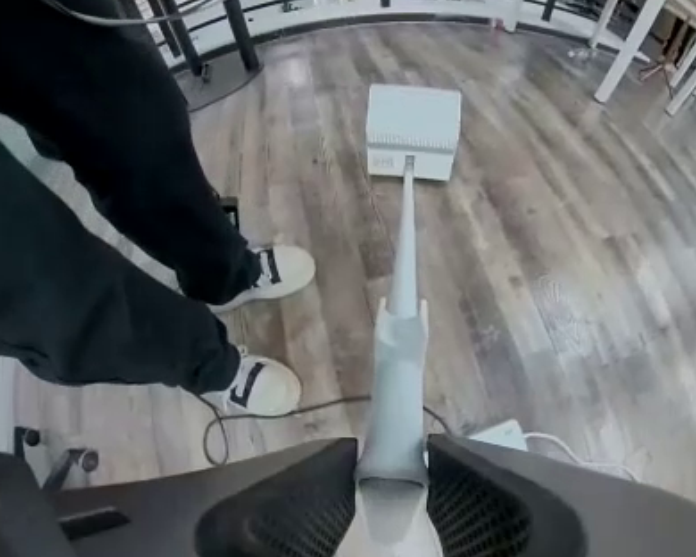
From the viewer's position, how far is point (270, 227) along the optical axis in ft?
2.422

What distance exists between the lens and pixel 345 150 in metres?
0.830

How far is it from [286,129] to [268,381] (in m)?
0.837

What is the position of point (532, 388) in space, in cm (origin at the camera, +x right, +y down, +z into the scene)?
(40.7, 24.3, 48.0)

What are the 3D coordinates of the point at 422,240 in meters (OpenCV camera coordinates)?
(0.186, -0.100, 0.666)

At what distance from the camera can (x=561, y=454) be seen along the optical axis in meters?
0.405

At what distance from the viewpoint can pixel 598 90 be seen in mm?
904

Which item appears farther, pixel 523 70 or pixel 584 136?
pixel 523 70

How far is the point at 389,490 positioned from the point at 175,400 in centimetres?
68.8

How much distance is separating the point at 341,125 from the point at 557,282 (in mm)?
846

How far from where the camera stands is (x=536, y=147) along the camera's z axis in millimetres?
781

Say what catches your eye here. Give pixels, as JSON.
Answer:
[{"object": "dustpan handle", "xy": [402, 300]}]

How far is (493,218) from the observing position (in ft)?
2.202

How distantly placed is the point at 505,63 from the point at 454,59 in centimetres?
30.4

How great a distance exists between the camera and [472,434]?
46.4 cm

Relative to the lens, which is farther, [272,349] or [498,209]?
[498,209]

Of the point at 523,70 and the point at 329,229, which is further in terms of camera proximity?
the point at 523,70

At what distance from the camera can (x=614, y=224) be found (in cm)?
62.1
